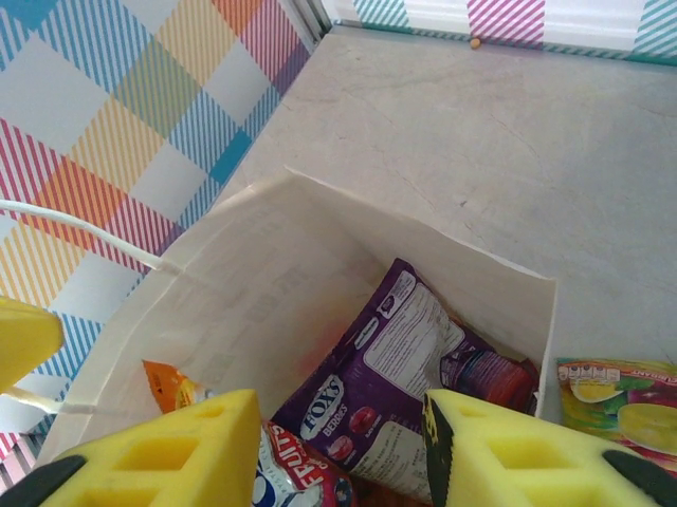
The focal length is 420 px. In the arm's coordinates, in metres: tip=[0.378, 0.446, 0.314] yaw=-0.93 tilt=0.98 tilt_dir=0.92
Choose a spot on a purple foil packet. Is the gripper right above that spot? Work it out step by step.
Purple foil packet: pixel (355, 411)
Going straight down, the gripper lands at: (475, 447)
Gap right in the picture ≈ -0.050 m
Gap up in the picture ≈ 0.016 m
Picture right, in the arm's axes = (cos(yaw), sin(yaw)) = (cos(-0.93), sin(-0.93)) = (0.598, -0.802)
Picture up, in the arm's axes = (-sin(yaw), cos(yaw)) = (0.802, 0.598)
Move = gap right · picture right + gap up · picture up = -0.050 · (0.598, -0.802) + 0.016 · (0.802, 0.598) = (-0.017, 0.050) m
New position = tip + move = (0.378, 0.446) + (-0.017, 0.050) = (0.361, 0.496) m
Distance to move = √((-0.017)² + 0.050²) = 0.053 m
Lined up (within 0.02 m)? 0.053 ≥ 0.02, so no
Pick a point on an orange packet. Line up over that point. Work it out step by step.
Orange packet: pixel (175, 391)
Going straight down, the gripper lands at: (475, 447)
Gap right in the picture ≈ -0.121 m
Gap up in the picture ≈ 0.022 m
Picture right, in the arm's axes = (cos(yaw), sin(yaw)) = (cos(-0.93), sin(-0.93)) = (0.598, -0.802)
Picture up, in the arm's axes = (-sin(yaw), cos(yaw)) = (0.802, 0.598)
Move = gap right · picture right + gap up · picture up = -0.121 · (0.598, -0.802) + 0.022 · (0.802, 0.598) = (-0.055, 0.110) m
New position = tip + move = (0.378, 0.446) + (-0.055, 0.110) = (0.323, 0.556) m
Distance to move = √((-0.055)² + 0.110²) = 0.123 m
Already lined up (within 0.02 m)? 0.123 ≥ 0.02, so no
